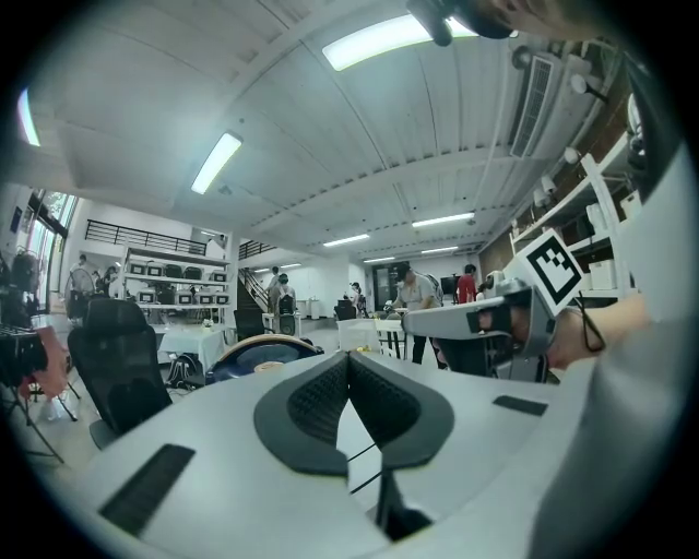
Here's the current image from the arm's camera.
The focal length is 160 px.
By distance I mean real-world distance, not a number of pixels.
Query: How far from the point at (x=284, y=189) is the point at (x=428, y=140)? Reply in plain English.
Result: About 2.17 metres apart.
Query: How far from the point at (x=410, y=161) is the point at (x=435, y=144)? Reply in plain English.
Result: About 0.40 metres apart.
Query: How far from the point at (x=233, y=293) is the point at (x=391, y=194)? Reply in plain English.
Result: About 3.71 metres apart.
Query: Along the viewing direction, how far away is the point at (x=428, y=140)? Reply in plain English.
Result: Roughly 1.50 metres from the viewpoint.
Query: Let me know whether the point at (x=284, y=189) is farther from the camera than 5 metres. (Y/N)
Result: N
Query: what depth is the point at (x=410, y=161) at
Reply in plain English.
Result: Looks like 1.87 metres.
